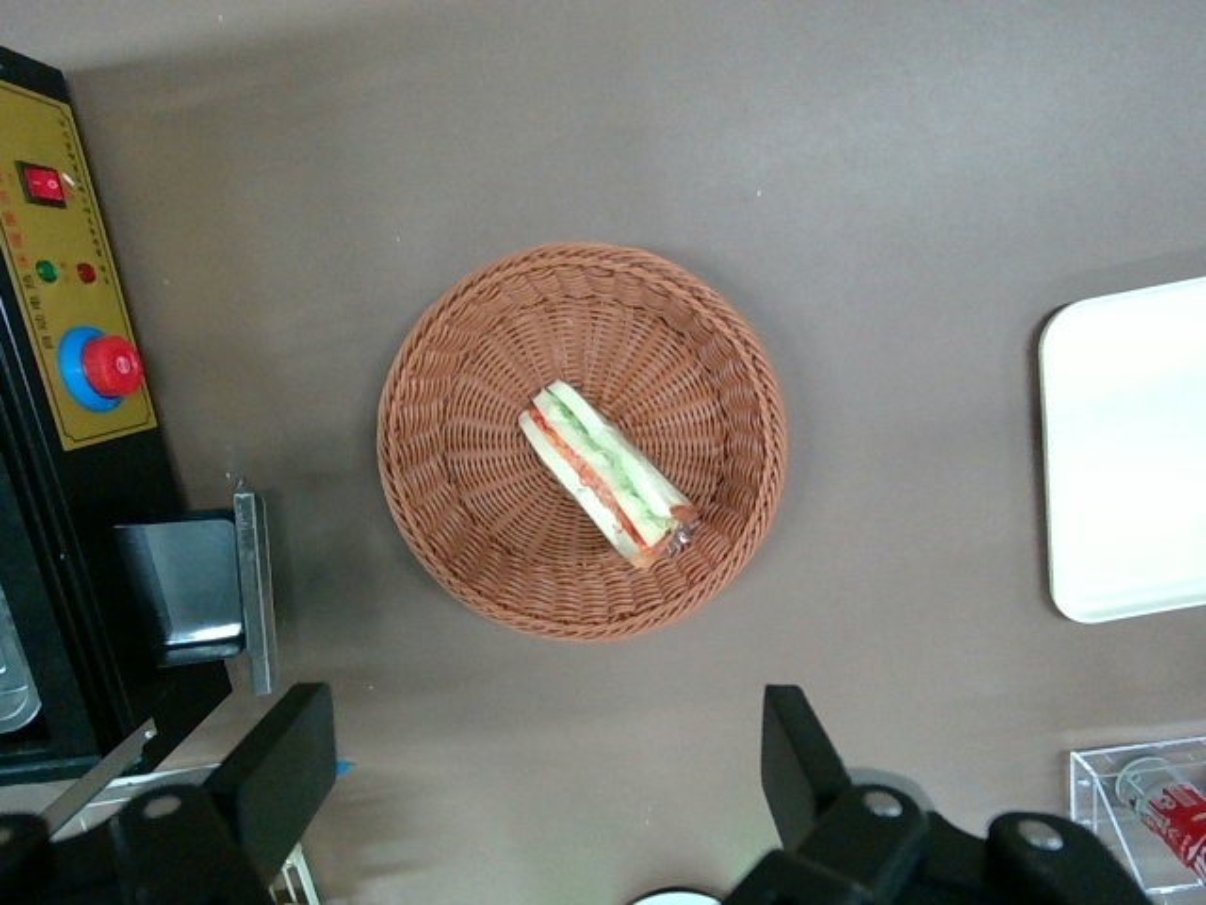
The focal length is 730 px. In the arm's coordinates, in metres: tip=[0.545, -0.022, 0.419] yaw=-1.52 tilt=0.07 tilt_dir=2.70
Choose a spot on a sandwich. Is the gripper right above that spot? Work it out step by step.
Sandwich: at (607, 472)
Spot straight below the gripper: (604, 422)
Error right in the picture ~ 0.003 m
Error up in the picture ~ -0.029 m
Picture right, in the arm's axes = (cos(yaw), sin(yaw)) = (cos(-1.52), sin(-1.52)) = (0.051, -0.999)
Picture up, in the arm's axes = (-sin(yaw), cos(yaw)) = (0.999, 0.051)
Move = error right * picture right + error up * picture up = 0.003 * (0.051, -0.999) + (-0.029) * (0.999, 0.051) = (-0.029, -0.004) m
Target = tip + move = (0.545, -0.022) + (-0.029, -0.004) = (0.516, -0.026) m
Distance to move = sqrt((-0.029)**2 + (-0.004)**2) = 0.029 m
Lined up (within 0.02 m)? 0.029 >= 0.02, so no
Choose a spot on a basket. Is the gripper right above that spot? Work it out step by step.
Basket: at (453, 489)
Spot straight below the gripper: (604, 422)
Error right in the picture ~ -0.121 m
Error up in the picture ~ -0.061 m
Picture right, in the arm's axes = (cos(yaw), sin(yaw)) = (cos(-1.52), sin(-1.52)) = (0.051, -0.999)
Picture up, in the arm's axes = (-sin(yaw), cos(yaw)) = (0.999, 0.051)
Move = error right * picture right + error up * picture up = -0.121 * (0.051, -0.999) + (-0.061) * (0.999, 0.051) = (-0.067, 0.118) m
Target = tip + move = (0.545, -0.022) + (-0.067, 0.118) = (0.478, 0.096) m
Distance to move = sqrt((-0.067)**2 + 0.118**2) = 0.136 m
Lined up (within 0.02 m)? 0.136 >= 0.02, so no
